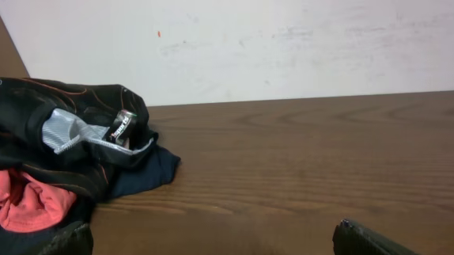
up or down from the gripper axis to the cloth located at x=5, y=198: Down
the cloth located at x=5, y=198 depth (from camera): 280 mm
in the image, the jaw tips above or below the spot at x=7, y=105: Below
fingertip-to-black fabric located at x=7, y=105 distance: 317 mm
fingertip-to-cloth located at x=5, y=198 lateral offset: Left by 229 mm
